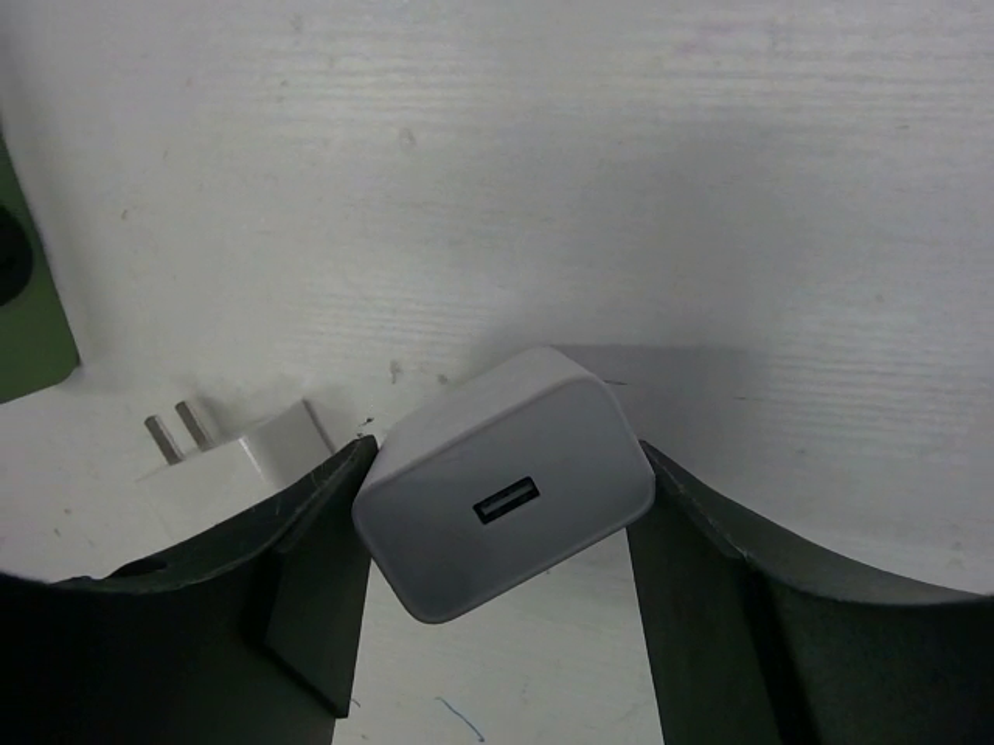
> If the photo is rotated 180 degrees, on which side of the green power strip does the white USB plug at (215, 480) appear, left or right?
left
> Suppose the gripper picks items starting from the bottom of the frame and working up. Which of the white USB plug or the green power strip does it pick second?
the green power strip
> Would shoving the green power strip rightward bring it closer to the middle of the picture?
yes
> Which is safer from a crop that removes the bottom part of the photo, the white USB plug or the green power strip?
the green power strip
